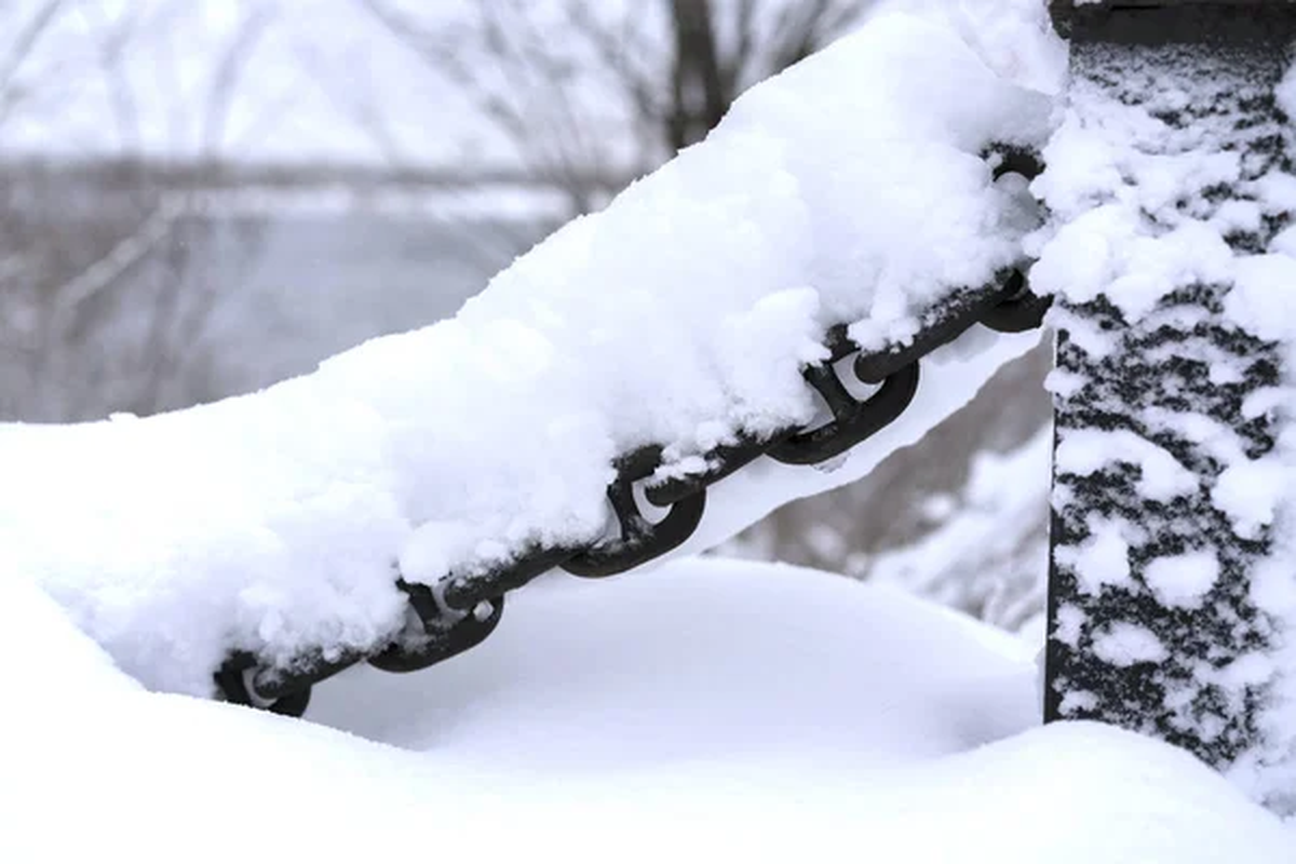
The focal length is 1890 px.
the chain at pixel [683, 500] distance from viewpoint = 143cm
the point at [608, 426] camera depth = 143cm
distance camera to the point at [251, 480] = 150cm
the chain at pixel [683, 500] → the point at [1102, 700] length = 34cm
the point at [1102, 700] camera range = 133cm
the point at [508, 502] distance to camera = 145cm
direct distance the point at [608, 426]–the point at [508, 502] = 10cm
